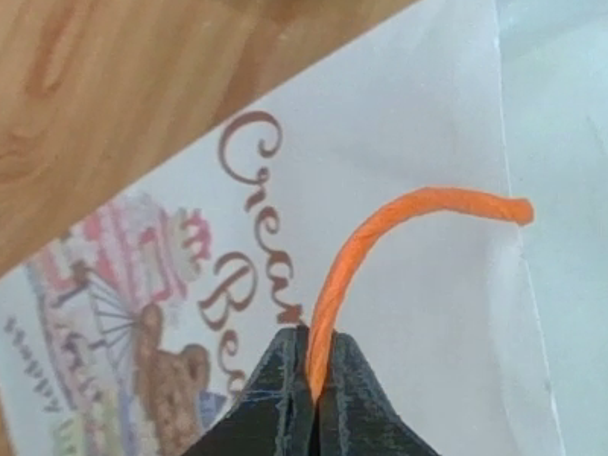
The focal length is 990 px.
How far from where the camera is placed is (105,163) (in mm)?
496

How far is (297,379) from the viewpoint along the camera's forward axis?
0.120 metres

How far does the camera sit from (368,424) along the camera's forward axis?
0.339ft

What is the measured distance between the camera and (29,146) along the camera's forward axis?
49.6 cm

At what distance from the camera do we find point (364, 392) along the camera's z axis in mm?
114

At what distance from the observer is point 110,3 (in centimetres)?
51.3

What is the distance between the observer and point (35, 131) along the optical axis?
0.498 metres

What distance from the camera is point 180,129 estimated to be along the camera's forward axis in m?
0.499
